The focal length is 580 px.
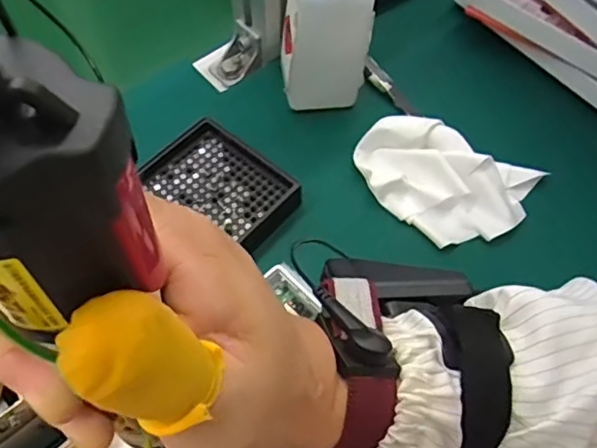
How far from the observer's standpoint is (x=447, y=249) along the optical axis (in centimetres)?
38.9

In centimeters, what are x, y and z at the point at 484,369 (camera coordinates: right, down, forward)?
(7.1, 5.6, 22.0)

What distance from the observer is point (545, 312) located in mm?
240

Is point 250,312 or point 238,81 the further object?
point 238,81

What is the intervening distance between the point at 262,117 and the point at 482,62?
209mm

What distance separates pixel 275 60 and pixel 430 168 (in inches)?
6.02

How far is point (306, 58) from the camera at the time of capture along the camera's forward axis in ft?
1.29

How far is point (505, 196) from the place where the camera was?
40.1 cm

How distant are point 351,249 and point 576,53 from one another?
0.23 meters

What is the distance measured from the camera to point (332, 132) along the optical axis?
1.452ft

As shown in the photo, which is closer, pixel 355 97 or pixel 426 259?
pixel 426 259

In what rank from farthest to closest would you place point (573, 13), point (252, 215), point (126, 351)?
point (573, 13) → point (252, 215) → point (126, 351)

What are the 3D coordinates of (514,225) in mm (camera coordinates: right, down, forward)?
(147, 1, 395)

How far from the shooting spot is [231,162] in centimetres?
40.3

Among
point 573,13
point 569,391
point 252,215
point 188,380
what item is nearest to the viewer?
point 188,380

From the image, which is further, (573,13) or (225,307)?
(573,13)

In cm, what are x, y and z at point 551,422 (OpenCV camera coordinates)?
(9.5, 7.5, 21.7)

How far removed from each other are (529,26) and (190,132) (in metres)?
0.27

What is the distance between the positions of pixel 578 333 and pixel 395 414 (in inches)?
3.42

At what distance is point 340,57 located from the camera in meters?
0.39

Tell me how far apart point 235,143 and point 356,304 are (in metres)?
0.21

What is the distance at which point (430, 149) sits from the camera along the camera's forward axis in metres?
0.40

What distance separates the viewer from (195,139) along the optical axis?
41.1cm
